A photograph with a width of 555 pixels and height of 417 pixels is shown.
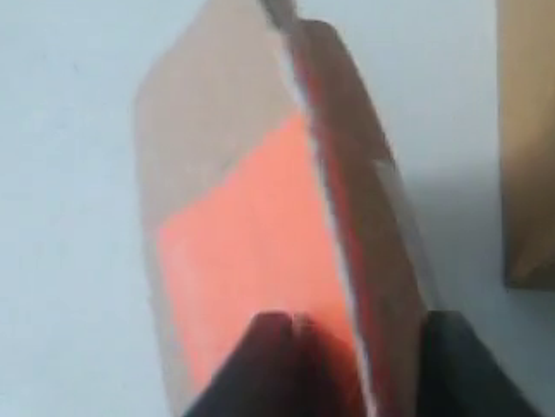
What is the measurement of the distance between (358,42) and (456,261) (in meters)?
0.082

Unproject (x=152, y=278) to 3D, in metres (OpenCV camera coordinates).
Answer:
(-0.038, 0.021, 0.264)

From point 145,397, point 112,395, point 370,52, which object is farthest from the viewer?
point 370,52

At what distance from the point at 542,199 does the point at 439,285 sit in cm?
4.8

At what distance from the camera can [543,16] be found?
9.44 inches

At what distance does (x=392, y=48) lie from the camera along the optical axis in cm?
28.8

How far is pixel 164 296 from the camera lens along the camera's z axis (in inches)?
10.02

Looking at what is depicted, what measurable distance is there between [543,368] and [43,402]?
0.614 ft

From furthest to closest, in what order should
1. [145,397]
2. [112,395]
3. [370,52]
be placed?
[370,52], [112,395], [145,397]

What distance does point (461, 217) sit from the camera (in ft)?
0.898

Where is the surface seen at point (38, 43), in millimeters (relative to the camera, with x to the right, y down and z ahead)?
(-77, -54, 280)

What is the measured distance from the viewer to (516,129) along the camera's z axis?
26.3 centimetres

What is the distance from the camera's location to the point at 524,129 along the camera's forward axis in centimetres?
25.5

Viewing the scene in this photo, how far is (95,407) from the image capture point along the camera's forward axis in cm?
25.3

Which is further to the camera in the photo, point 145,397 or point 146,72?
point 146,72

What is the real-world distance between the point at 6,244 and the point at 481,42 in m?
0.170

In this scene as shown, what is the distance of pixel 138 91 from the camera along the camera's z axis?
0.912 ft

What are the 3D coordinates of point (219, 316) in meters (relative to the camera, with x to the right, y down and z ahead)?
(-0.011, 0.020, 0.159)

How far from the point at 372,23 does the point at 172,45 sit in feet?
0.225

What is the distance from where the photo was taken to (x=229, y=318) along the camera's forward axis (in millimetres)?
153

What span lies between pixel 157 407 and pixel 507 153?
0.663ft
